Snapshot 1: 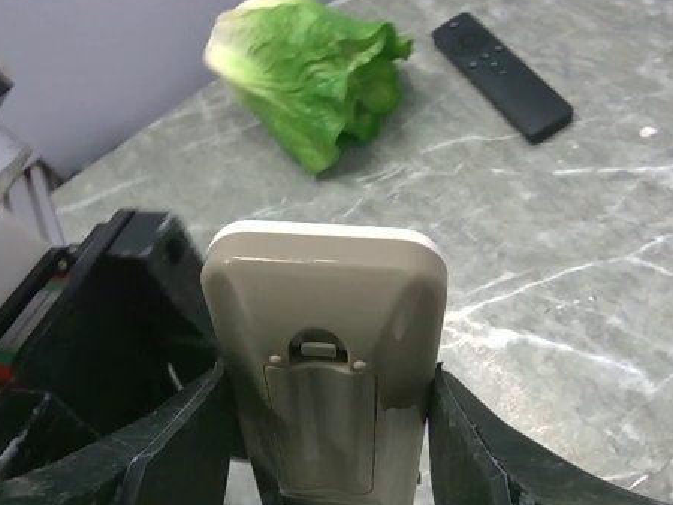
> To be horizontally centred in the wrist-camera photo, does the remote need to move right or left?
Left
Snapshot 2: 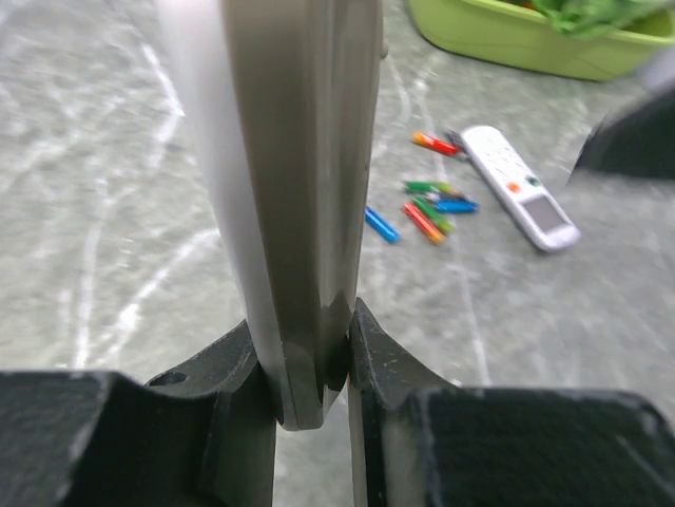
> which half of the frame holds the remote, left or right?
Right
